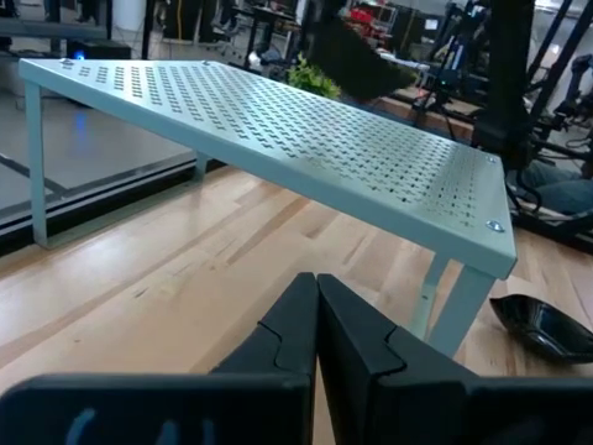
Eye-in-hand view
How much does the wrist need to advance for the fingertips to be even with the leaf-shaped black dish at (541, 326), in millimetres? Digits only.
234
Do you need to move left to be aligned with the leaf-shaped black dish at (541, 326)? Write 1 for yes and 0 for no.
0
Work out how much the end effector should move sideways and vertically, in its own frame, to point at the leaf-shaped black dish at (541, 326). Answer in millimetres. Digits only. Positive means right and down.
(239, 169)
